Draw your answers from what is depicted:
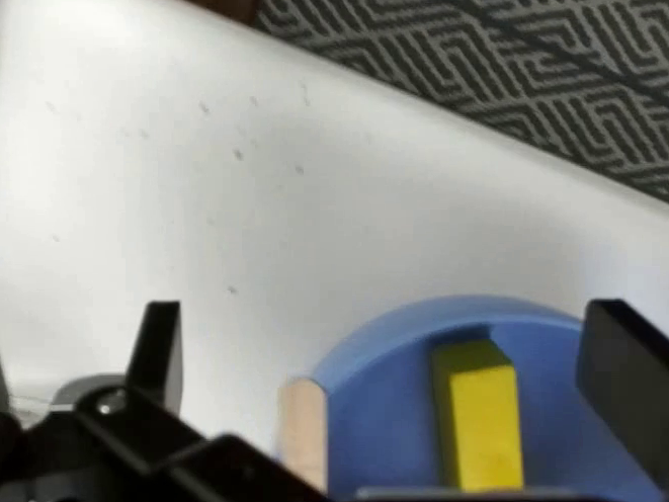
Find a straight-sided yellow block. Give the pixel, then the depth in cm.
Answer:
[487,428], 32.0 cm

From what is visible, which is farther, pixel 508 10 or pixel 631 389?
pixel 508 10

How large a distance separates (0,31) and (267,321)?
0.520ft

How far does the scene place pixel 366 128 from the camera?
0.30 meters

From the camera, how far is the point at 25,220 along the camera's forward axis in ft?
0.96

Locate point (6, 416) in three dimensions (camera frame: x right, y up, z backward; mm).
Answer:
(-49, -25, -107)

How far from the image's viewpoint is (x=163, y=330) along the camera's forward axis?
13.8 cm

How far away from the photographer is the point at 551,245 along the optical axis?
32.8 centimetres

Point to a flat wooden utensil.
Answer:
[304, 426]

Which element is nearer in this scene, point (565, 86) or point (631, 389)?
point (631, 389)

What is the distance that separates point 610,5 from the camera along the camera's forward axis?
124.7 centimetres

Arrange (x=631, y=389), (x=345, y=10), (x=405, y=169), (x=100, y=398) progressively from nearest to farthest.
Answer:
(x=100, y=398), (x=631, y=389), (x=405, y=169), (x=345, y=10)

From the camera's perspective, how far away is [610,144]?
4.320ft

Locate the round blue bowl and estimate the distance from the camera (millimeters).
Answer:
[451, 313], 316 millimeters

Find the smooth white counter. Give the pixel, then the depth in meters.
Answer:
(220, 173), 0.297 meters

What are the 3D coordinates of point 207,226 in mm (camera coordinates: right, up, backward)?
(-53, 10, -304)

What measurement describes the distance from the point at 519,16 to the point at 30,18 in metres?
1.08

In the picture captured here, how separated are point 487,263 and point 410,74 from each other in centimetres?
94.5

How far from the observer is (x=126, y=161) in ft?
0.95

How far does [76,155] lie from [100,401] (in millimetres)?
198

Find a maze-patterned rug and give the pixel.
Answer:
(563, 21)

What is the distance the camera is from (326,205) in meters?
0.31
